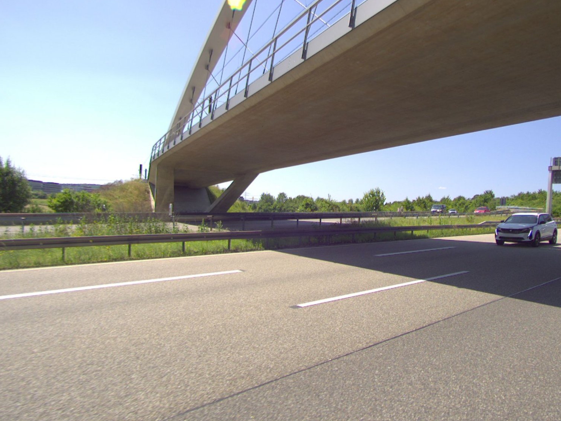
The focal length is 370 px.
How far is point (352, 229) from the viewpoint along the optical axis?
65.9 feet

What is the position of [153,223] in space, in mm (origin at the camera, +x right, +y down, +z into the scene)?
(-5597, 554, 16735)

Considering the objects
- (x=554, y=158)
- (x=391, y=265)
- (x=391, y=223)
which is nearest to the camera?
(x=391, y=265)

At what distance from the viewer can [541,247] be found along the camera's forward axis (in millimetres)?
16217

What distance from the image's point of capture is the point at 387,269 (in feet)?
32.3

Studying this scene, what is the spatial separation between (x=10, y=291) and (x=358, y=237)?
16.8m

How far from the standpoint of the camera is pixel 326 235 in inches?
816

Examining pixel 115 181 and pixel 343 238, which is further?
pixel 115 181

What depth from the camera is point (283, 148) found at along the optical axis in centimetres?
2624

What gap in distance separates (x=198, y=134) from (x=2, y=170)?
15240 millimetres

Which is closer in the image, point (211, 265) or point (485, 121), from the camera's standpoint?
point (211, 265)

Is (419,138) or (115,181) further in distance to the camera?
(115,181)

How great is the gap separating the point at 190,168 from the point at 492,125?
29.0 metres

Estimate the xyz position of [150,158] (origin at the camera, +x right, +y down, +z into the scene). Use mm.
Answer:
(-12706, -4843, 37003)

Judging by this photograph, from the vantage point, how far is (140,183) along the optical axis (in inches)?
2140

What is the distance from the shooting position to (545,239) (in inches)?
700

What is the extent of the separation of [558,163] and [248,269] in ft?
184

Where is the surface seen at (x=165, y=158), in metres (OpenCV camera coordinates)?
(-10.01, -4.36, 32.96)

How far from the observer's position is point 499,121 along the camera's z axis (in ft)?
54.3

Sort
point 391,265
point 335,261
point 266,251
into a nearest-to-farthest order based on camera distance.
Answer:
point 391,265
point 335,261
point 266,251

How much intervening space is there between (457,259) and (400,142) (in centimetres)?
1148

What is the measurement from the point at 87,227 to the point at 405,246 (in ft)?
44.6

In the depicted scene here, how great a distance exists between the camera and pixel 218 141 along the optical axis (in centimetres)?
2360
